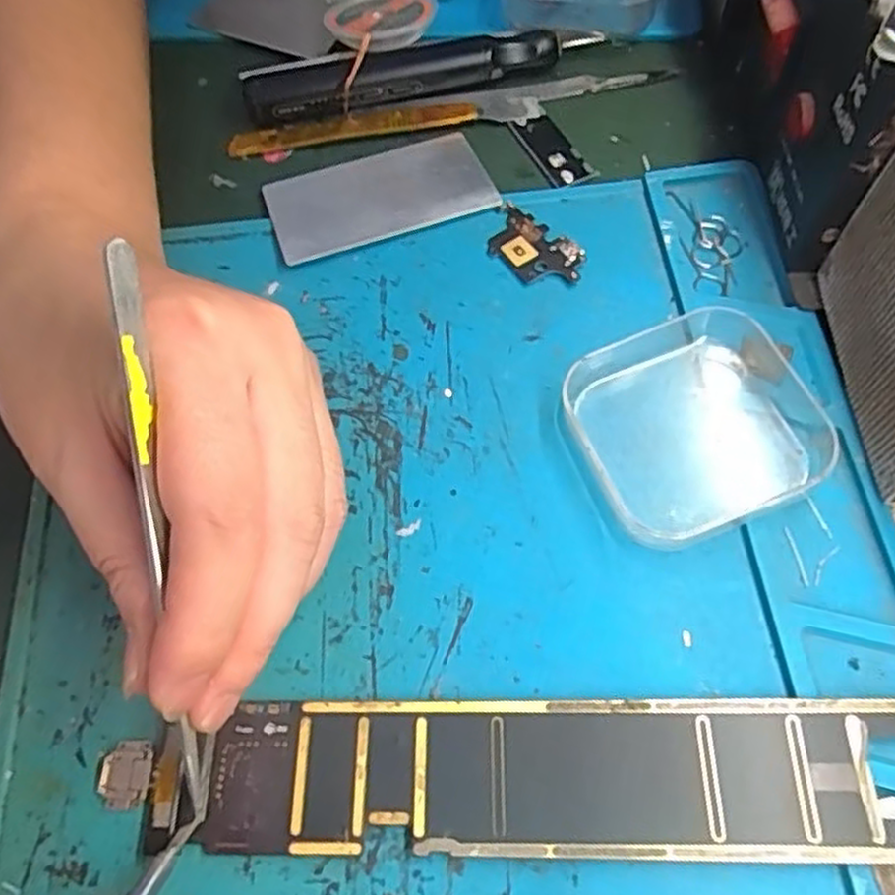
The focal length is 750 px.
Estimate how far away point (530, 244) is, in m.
0.26
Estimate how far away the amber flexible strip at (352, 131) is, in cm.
29.3
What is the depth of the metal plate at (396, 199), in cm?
27.6
